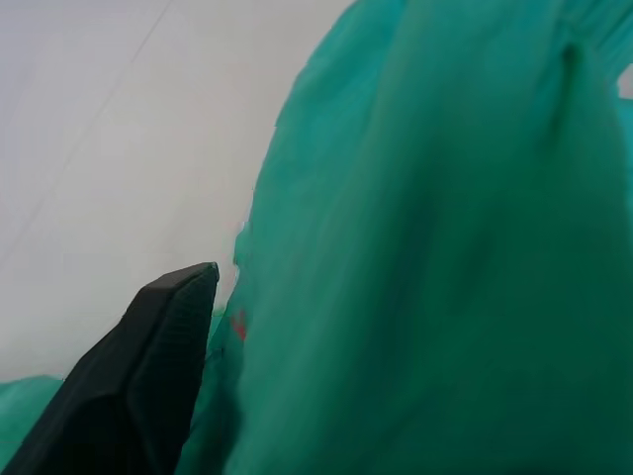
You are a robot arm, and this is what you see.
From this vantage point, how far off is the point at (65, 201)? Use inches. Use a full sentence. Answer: Seen from the camera, the point at (65, 201) lies at a depth of 9.4 inches.
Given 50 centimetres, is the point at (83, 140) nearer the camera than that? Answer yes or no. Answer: Yes
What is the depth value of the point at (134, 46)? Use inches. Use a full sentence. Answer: Looking through the camera, the point at (134, 46) is about 12.0 inches away.
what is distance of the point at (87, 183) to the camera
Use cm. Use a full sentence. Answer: The point at (87, 183) is at a depth of 24.3 centimetres.
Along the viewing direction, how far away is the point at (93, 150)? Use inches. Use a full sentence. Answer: The point at (93, 150) sits 10.1 inches from the camera.
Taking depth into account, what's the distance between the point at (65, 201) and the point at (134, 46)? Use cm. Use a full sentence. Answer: The straight-line distance between the point at (65, 201) and the point at (134, 46) is 14.7 centimetres.
